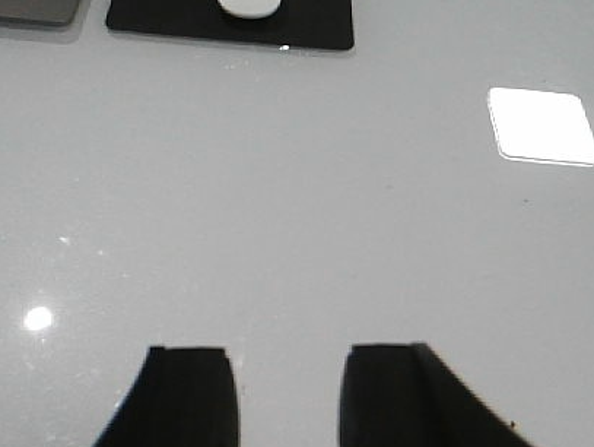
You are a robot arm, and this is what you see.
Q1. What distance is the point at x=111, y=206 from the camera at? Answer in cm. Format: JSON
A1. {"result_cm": 47.2}

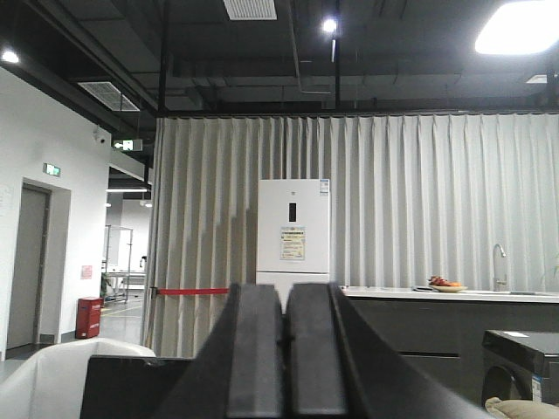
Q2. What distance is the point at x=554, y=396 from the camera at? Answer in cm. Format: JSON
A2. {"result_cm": 161.7}

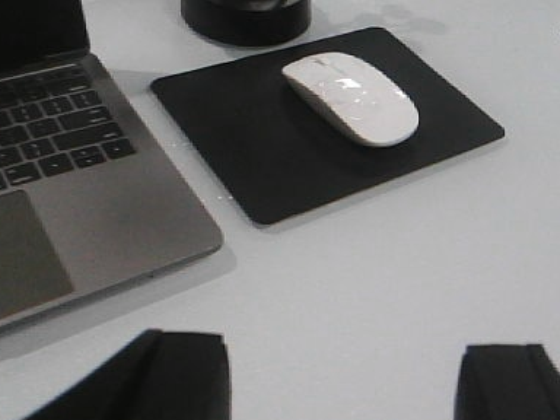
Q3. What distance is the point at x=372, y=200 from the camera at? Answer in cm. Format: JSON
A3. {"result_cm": 45.7}

